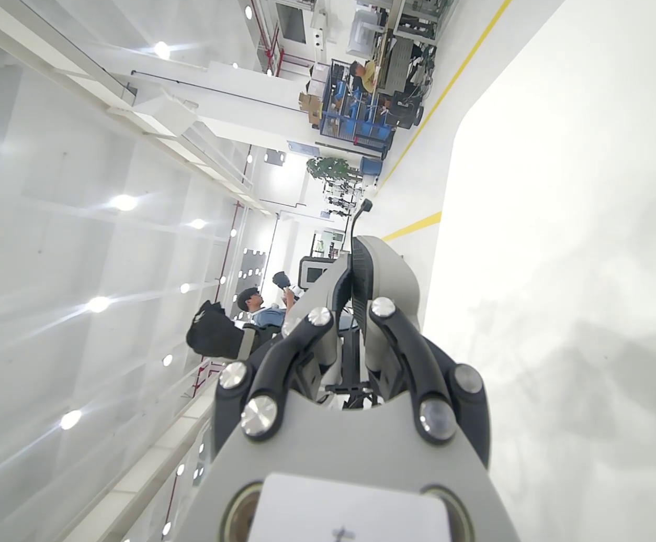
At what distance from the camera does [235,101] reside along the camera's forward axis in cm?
418.2

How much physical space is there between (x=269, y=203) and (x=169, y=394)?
526.5 cm

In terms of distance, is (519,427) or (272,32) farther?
(272,32)

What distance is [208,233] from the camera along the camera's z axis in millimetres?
6083

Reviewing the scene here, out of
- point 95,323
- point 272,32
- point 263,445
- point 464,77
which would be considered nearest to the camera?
point 263,445

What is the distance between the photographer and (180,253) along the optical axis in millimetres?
5423

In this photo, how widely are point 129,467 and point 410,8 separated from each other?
9048mm

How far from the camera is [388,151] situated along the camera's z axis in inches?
177.40

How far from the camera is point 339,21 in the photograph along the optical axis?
4058mm

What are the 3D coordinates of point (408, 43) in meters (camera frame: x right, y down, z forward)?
(1.131, -3.196, 2.900)

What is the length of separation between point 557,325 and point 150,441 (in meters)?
7.617

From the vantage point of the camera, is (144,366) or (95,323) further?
(144,366)

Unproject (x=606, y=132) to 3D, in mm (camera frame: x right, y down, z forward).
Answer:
(238, -119, 166)

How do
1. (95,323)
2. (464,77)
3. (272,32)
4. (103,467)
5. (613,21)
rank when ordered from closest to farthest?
(613,21), (464,77), (95,323), (103,467), (272,32)

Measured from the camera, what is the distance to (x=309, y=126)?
13.991ft

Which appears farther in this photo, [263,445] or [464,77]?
[464,77]

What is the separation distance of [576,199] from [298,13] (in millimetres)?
7861

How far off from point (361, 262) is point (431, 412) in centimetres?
6.7

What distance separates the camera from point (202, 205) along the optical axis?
18.668 ft

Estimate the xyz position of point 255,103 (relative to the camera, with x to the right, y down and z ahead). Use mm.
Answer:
(-1328, -3106, 4194)

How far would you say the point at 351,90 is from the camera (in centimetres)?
380.6

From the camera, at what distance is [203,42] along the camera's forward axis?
14.888 feet

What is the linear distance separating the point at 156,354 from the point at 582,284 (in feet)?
21.572
